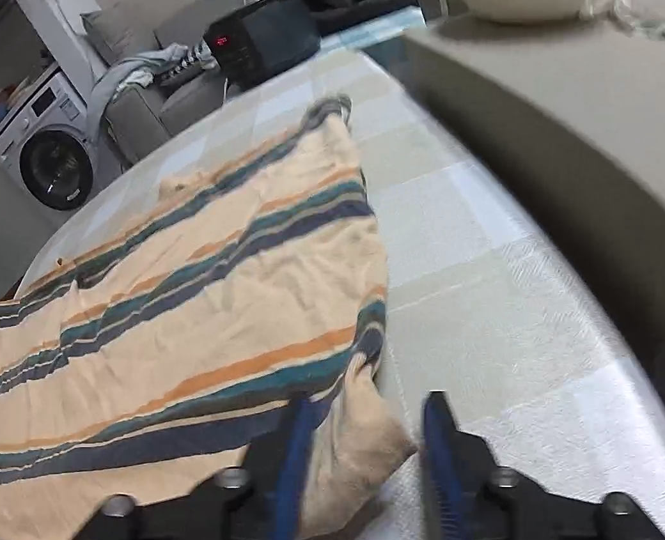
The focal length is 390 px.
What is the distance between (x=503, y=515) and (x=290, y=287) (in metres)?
0.164

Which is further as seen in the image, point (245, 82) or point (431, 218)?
point (245, 82)

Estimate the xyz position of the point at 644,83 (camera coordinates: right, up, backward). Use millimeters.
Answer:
(160, 105, -139)

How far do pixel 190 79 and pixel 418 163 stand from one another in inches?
68.12

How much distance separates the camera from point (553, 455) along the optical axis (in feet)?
0.358

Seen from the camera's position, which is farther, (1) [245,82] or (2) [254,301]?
(1) [245,82]

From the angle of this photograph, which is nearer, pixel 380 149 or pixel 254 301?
pixel 254 301

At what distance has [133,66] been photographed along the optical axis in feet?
4.639

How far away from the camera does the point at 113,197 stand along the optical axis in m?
0.527

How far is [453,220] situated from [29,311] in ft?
1.729

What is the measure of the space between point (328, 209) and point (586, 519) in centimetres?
21.3

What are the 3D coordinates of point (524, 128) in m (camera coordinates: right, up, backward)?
(0.097, 0.075, -0.175)

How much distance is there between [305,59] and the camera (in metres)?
0.939

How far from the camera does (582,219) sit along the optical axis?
0.153 meters

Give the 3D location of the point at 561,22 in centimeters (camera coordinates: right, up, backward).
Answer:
(17.0, 20.0, -21.9)

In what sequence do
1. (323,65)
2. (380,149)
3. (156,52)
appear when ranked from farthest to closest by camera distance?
(156,52)
(323,65)
(380,149)

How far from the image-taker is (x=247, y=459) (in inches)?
3.40

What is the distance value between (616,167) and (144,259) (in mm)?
344

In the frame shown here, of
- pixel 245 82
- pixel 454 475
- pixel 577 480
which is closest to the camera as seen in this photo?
pixel 454 475

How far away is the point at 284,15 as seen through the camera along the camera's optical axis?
0.846 metres

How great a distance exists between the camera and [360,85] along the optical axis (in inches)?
15.27

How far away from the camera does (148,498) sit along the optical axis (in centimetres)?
15.1

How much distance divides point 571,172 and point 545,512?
146 millimetres
